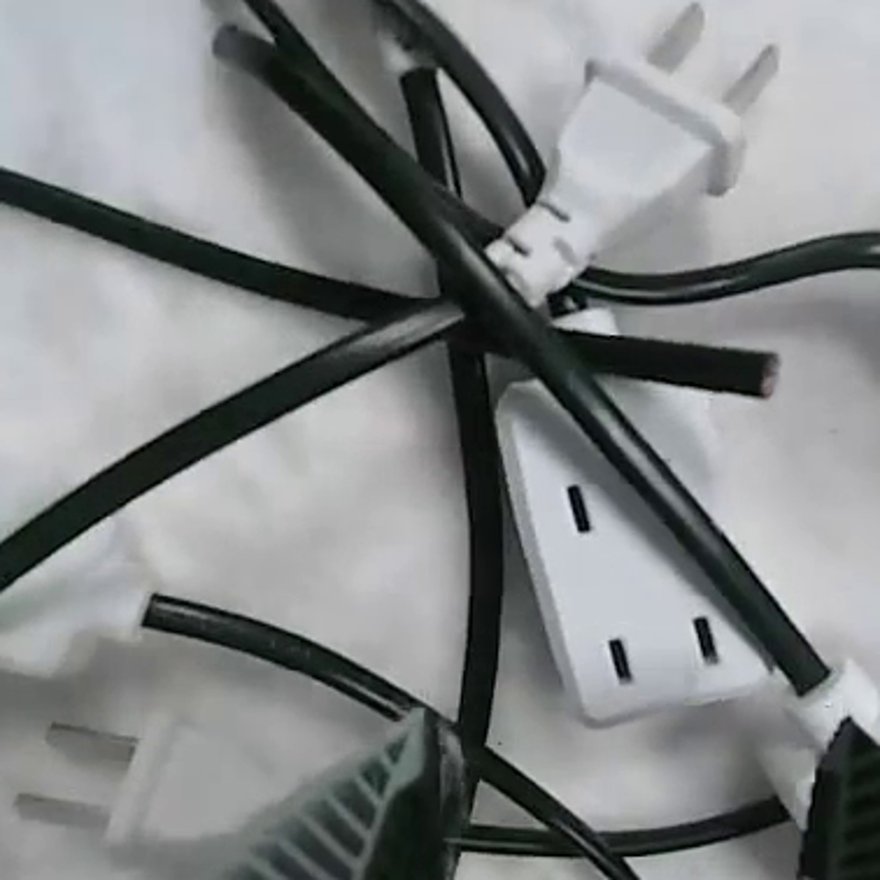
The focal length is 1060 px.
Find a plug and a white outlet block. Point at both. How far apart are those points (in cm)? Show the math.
Plug: pixel (646, 145), depth ≈ 13.5 cm
White outlet block: pixel (646, 641), depth ≈ 14.2 cm
Gap in the image plane ≈ 6.4 cm
Depth gap = 14.2 - 13.5 = 0.7 cm
Distance = sqrt(gap in the image plane^2 + depth gap^2) = sqrt(6.4^2 + 0.7^2) = 6.4 cm
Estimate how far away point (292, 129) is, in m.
0.14
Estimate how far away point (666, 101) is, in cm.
13.2
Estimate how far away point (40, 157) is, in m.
0.14
